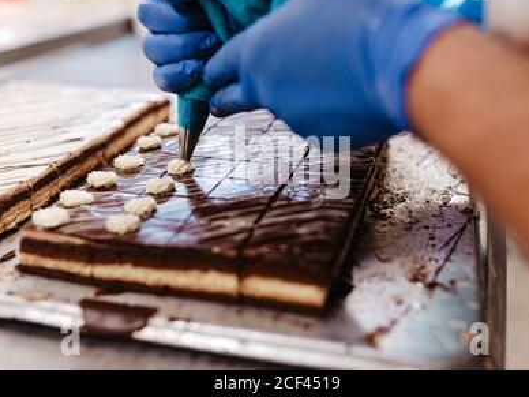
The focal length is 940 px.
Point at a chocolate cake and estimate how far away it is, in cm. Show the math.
Location: (217, 221)
Opposite edges: (21, 254), (364, 197)
Apparent size = sqrt((364 - 21)^2 + (254 - 197)^2) = 348 px
Physical size: about 29.0 cm
Depth = focal length * physical size / apparent size = 940 * 29.0 / 348 = 78.3 cm
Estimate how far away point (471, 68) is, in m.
0.611
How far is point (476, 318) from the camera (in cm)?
71.6
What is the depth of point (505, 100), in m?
0.596
